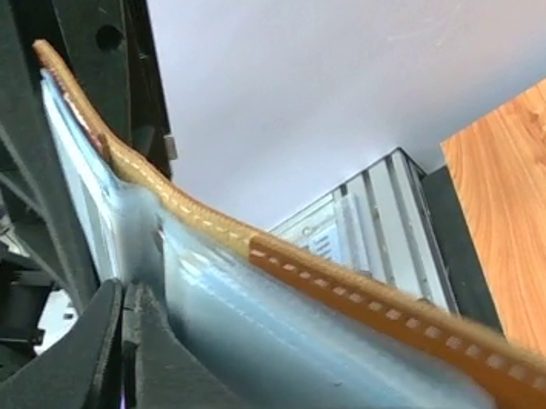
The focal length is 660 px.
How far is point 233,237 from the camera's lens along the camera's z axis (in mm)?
114

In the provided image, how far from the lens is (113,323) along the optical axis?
0.111 meters

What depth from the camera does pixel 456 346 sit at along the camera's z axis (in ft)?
0.299

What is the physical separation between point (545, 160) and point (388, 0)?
0.648 feet

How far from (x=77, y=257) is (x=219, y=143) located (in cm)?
57.2

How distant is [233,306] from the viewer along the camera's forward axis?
0.376 ft

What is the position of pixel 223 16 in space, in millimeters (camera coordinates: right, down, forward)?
(-49, -181, 639)

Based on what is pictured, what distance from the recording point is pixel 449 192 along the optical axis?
681 mm

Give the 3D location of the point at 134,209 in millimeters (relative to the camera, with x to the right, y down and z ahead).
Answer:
(-30, 1, 138)

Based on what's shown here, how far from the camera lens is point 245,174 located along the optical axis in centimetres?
76.5

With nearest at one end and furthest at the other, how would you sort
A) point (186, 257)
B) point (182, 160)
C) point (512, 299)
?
point (186, 257) < point (512, 299) < point (182, 160)

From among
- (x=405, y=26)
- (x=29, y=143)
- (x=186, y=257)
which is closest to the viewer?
(x=186, y=257)

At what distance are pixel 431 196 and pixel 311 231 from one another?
139mm

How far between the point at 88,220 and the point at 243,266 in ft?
0.213

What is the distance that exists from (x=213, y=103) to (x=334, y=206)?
18.2 cm

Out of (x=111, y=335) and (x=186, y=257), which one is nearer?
(x=111, y=335)

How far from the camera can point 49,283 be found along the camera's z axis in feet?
1.640

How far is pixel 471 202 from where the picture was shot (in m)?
0.634

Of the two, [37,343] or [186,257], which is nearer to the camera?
[186,257]

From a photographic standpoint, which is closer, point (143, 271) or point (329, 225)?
point (143, 271)

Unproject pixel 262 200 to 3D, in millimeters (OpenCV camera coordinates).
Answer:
(-16, -4, 791)

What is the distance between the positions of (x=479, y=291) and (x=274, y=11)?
12.22 inches

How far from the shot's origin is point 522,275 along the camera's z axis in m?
0.553
